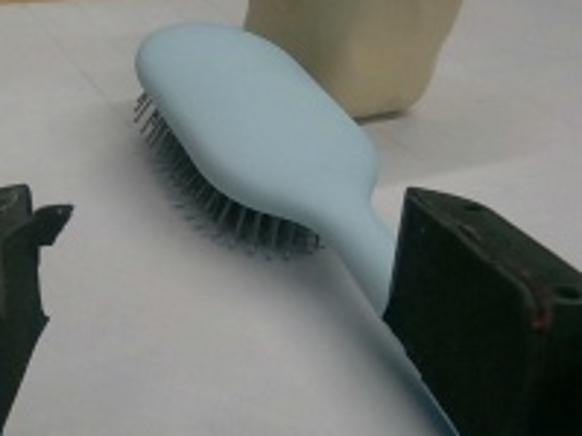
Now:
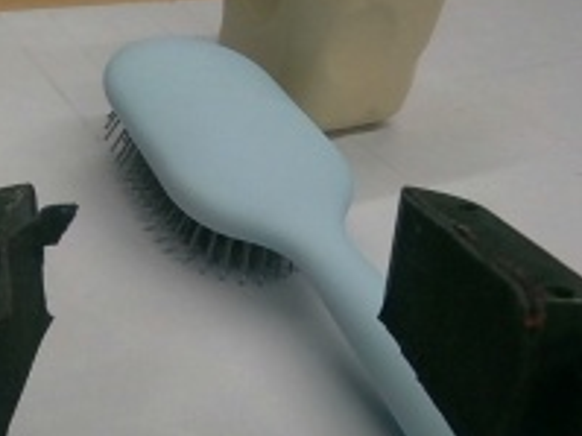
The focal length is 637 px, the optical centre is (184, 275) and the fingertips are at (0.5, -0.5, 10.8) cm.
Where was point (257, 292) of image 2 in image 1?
[284, 267]
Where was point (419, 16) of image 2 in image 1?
[442, 6]
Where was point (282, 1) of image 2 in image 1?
out of view
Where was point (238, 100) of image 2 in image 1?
[267, 83]
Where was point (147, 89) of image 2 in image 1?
[178, 72]
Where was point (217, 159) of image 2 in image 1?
[248, 137]
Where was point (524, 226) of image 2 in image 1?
[538, 218]
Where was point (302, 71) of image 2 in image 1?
[328, 58]
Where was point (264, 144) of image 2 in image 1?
[293, 124]
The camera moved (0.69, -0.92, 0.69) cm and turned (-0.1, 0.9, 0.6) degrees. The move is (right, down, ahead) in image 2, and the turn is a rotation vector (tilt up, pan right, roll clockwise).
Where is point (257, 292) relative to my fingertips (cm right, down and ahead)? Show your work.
Match in image 1: (284, 267)
Lens distortion: small
Corrected for the turn = (284, 267) rotated by (0.1, -0.9, -0.6) degrees = (274, 265)
Parallax in y = 265 - 292 = -27 px
Pixels from centre = 265 - 275 = -10 px
Depth = (focal length × move down - pixels from centre × move ahead) / parallax = (637 × (-0.92) - (-10) × 0.69) / (-27) = (-586.04 - (-6.9)) / (-27) = -579.14 / (-27) = 21.4 cm
Right of the camera = (x - centre x) × depth / focal length = (257 - 184) × 21.4 / 637 = 2.5 cm
Down from the camera = (y - centre y) × depth / focal length = (292 - 275) × 21.4 / 637 = 0.6 cm
Offset = (right, down, depth) - fingertips = (2.5, 0.6, 21.4) - (0.5, -0.5, 10.8) = (2.0, 1.1, 10.6) cm
Between the fingers? no
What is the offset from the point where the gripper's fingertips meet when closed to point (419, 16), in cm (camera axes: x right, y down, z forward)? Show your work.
Match in image 1: (442, 6)
Lens distortion: small, but the parallax is too slight for a reliable depth
Estimated depth ≈ 28.1 cm
Right of the camera = (x - centre x) × depth / focal length = (419 - 184) × 28.1 / 637 = 10.4 cm
Down from the camera = (y - centre y) × depth / focal length = (16 - 275) × 28.1 / 637 = -11.4 cm
Offset = (right, down, depth) - fingertips = (10.4, -11.4, 28.1) - (0.5, -0.5, 10.8) = (9.9, -10.9, 17.3) cm
Between the fingers? no
